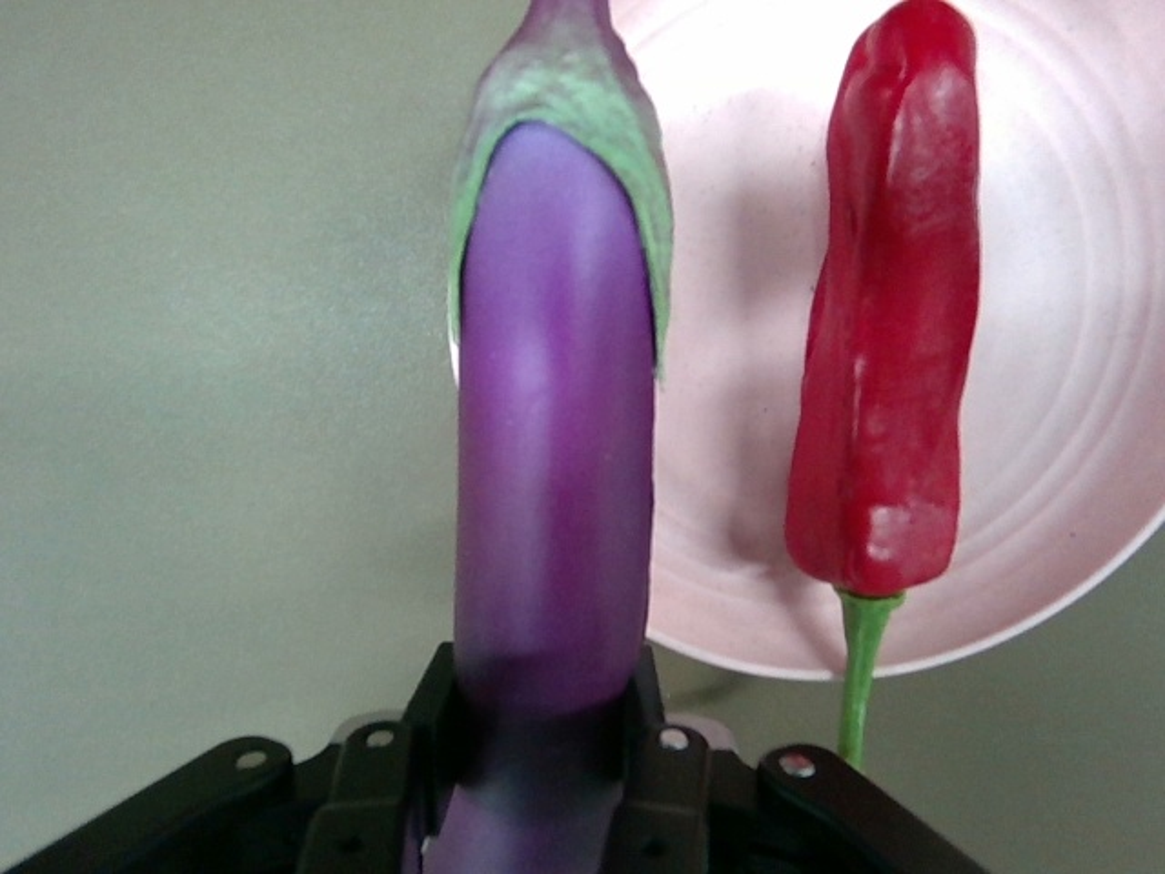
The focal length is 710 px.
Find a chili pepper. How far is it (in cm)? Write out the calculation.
Location: (894, 348)
Edges: (806, 373), (963, 387)
Apparent size = √((963 - 806)² + (387 - 373)²) = 158 px
True size ≈ 3.7 cm
Depth = focal length × true size / apparent size = 710 × 3.7 / 158 = 16.6 cm
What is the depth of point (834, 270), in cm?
17.6
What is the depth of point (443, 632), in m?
0.229
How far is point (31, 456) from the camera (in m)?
0.221
